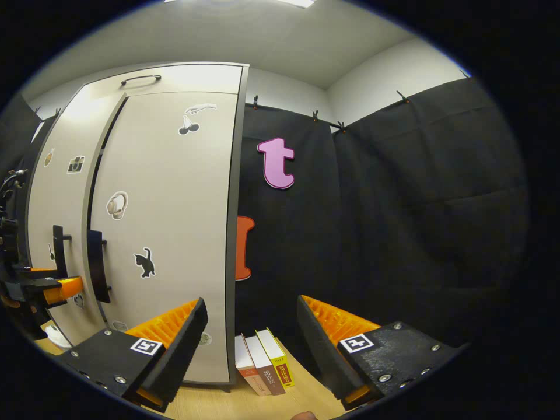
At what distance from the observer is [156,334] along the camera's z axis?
0.219 ft

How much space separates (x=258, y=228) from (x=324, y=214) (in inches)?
13.23

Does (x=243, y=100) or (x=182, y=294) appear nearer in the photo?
(x=182, y=294)

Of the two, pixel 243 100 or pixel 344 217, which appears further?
pixel 344 217

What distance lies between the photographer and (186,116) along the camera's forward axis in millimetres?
259

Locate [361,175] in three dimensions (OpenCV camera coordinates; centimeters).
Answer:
(41.8, -19.3, 84.8)

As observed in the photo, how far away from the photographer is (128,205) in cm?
20.6

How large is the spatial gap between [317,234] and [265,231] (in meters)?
0.260

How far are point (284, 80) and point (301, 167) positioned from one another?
99.0cm

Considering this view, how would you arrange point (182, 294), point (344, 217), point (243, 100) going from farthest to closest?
point (344, 217), point (243, 100), point (182, 294)

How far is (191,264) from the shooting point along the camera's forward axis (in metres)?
0.235

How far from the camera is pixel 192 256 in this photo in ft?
0.779

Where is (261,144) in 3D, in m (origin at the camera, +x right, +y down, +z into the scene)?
(-0.072, -0.314, 0.736)

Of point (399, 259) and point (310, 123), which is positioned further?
point (310, 123)

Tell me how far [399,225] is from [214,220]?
29.36 inches

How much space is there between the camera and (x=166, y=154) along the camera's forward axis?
24.0cm

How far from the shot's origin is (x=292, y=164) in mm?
807

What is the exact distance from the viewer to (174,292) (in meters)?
0.216

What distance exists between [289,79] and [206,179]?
4.910 ft

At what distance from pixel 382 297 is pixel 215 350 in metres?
0.734

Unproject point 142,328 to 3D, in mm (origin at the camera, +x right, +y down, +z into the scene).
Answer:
(-81, 85, 66)

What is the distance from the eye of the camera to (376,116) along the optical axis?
0.776 m

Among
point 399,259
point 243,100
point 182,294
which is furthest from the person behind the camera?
point 399,259
